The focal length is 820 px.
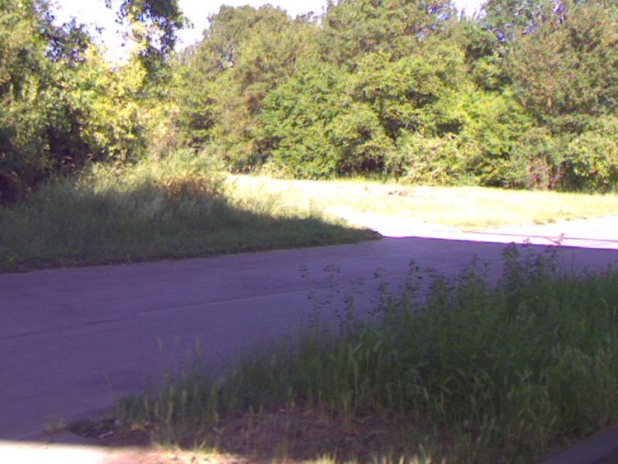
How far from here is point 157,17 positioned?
17.1m

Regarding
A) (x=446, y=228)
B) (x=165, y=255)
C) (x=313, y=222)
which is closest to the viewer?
(x=165, y=255)

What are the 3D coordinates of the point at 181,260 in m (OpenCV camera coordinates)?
(-1.56, 0.34, 10.05)

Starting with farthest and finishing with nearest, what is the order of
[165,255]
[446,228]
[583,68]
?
[583,68]
[446,228]
[165,255]

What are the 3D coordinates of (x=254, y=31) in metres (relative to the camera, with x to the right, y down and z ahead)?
(-3.21, -11.54, 49.02)

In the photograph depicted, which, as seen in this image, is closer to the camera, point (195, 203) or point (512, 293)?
point (512, 293)

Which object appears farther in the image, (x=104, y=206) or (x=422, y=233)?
(x=422, y=233)

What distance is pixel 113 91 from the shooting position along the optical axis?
1520 cm

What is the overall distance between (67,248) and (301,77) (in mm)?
38006

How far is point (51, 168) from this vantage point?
514 inches

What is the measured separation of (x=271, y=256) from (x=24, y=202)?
3.78 metres

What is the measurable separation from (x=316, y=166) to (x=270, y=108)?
5652 millimetres

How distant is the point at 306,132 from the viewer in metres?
45.4

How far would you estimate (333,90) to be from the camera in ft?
148

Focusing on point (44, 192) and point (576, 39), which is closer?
point (44, 192)

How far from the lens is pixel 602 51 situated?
1407 inches

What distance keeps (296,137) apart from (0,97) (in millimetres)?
33913

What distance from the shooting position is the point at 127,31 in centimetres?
1728

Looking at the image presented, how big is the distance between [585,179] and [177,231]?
88.1 feet

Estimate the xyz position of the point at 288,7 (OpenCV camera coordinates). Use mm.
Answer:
(-1529, -16314, 62381)

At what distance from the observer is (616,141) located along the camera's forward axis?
33.0m

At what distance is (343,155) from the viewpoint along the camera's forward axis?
42029 mm

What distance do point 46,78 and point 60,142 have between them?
5.03ft
